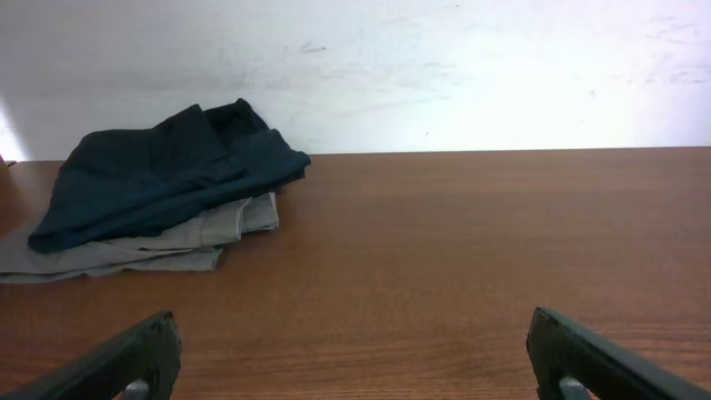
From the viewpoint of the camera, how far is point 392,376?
26.6 cm

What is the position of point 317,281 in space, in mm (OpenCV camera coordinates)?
(-39, 79, 353)

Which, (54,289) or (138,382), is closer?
(138,382)

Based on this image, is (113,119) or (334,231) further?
(113,119)

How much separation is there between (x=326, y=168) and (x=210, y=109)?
8.02 inches

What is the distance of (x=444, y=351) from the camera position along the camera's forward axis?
28.3cm

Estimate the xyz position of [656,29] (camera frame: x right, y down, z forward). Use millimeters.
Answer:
(454, -260, 542)

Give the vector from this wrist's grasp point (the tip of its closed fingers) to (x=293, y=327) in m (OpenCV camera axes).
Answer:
(-0.052, 0.073, 0.210)

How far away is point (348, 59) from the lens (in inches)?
21.73

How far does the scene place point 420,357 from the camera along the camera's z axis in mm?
280

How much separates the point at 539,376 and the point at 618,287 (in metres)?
0.326

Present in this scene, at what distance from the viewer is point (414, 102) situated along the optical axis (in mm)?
588

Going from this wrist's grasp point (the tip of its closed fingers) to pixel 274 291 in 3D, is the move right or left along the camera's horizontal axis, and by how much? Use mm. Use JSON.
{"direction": "left", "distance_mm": 76}

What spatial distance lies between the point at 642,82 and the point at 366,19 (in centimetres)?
46.2

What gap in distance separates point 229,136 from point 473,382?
1.489 feet

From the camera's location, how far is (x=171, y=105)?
0.578 metres

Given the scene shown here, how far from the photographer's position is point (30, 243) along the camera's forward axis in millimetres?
343

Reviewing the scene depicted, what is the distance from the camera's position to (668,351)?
0.280 m

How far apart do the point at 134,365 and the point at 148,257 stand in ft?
1.041

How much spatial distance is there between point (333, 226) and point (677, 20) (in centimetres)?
59.9

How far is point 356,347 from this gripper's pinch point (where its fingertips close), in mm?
210

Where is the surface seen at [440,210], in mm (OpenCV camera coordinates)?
(107, 12, 463)

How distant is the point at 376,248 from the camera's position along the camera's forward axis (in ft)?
1.305

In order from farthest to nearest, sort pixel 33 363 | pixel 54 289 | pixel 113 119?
pixel 113 119 → pixel 54 289 → pixel 33 363

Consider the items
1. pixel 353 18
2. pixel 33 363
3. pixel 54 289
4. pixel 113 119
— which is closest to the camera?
pixel 33 363

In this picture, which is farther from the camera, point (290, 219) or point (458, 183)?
point (458, 183)

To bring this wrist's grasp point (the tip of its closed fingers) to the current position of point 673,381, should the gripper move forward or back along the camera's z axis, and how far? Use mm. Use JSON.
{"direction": "back", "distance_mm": 36}
